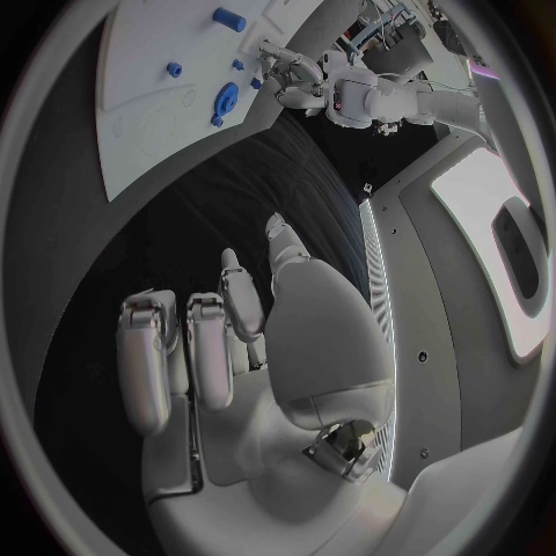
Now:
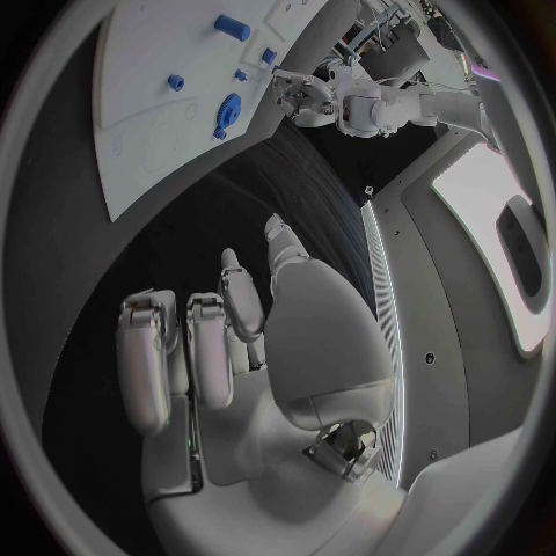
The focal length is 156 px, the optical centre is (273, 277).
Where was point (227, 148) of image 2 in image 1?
[224, 136]
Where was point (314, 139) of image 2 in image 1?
[314, 134]
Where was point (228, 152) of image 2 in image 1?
[226, 140]
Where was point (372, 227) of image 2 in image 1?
[369, 225]
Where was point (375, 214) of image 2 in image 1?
[373, 212]
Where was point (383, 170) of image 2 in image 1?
[383, 169]
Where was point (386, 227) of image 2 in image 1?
[383, 226]
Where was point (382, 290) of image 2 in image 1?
[378, 287]
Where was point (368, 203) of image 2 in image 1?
[367, 200]
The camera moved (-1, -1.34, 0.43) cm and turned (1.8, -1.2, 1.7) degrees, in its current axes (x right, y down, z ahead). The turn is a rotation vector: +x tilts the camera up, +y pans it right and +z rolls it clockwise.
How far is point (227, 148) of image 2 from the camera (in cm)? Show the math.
Match in image 1: (224, 136)
Lens distortion: too large to triangulate
Estimated depth ~ 36.0 cm
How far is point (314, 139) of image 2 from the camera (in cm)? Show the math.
Match in image 1: (314, 134)
Lens distortion: too large to triangulate
Estimated depth ~ 252.8 cm
